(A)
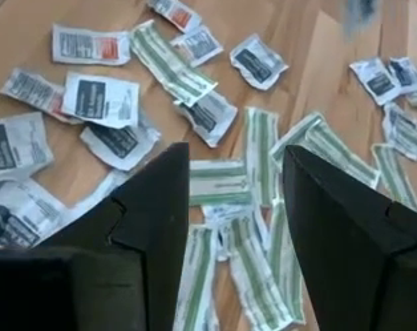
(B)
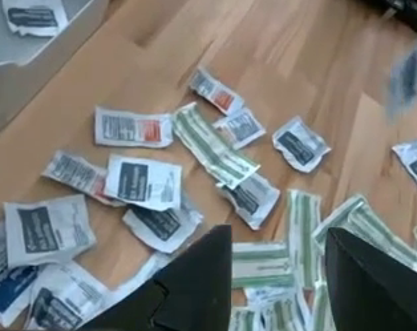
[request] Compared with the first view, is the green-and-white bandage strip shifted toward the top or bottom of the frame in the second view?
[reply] bottom
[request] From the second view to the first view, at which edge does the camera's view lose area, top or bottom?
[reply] top
